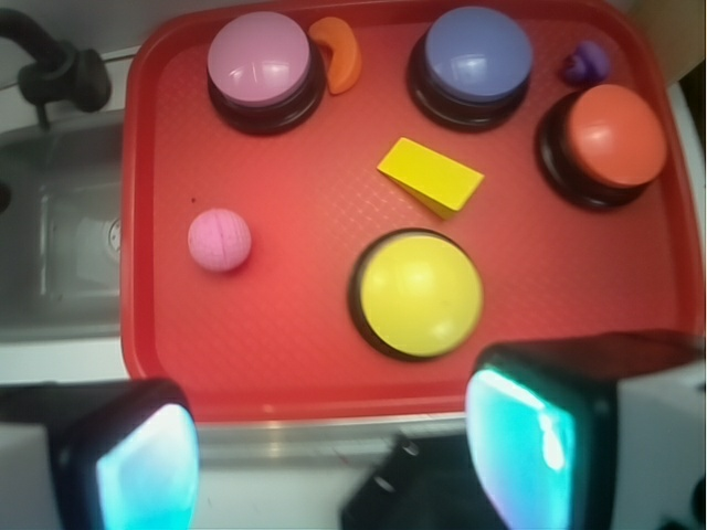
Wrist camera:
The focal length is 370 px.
How much distance separates the camera from the small pink dimpled ball located at x=218, y=240? (in centimetres) No need to be exact.
Approximately 26 cm.
Please report the distance between the lens and the red tray located at x=298, y=374. (in centimetres) No need to be exact.
The depth is 27 cm.
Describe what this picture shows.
A red tray beside a gray sink holds four domed buttons in pink, blue, orange-red and yellow, along with a pink ball, a yellow block, an orange curved piece and a small purple object, with gripper fingers at the bottom of the view.
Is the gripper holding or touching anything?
No, the gripper is open and doesn't appear to be holding or touching anything.
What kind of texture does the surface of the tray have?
A fine, raised crisscross texture
